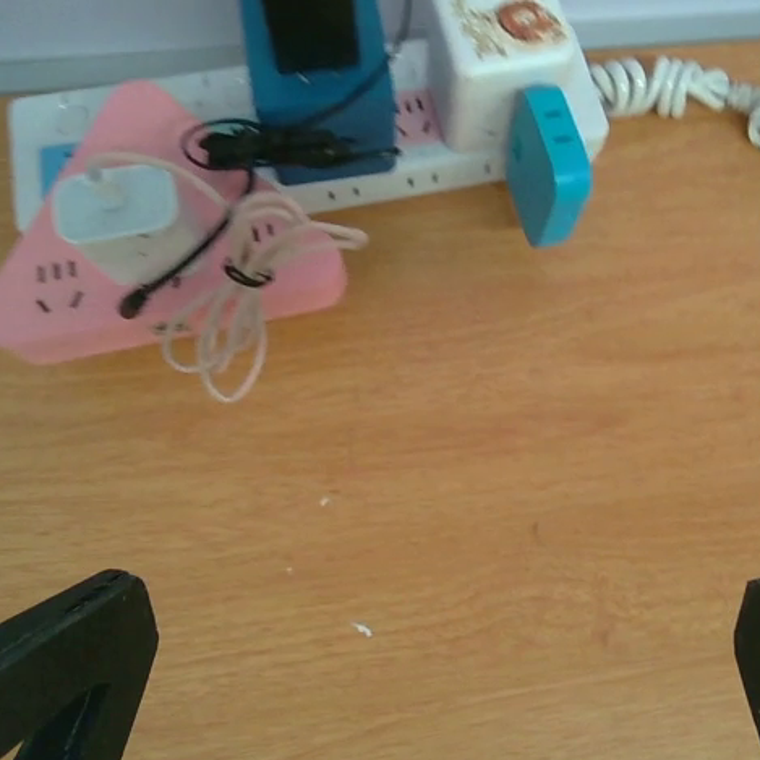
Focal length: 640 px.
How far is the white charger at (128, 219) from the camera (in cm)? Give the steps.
True size ≈ 4.0 cm
Endpoints: (73, 245), (179, 196)
Apparent size = sqrt((179 - 73)^2 + (245 - 196)^2) = 117 px
Depth = focal length * true size / apparent size = 640 * 4.0 / 117 = 21.9 cm
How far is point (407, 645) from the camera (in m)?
0.285
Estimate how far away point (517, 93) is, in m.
0.280
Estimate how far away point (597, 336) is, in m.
0.331
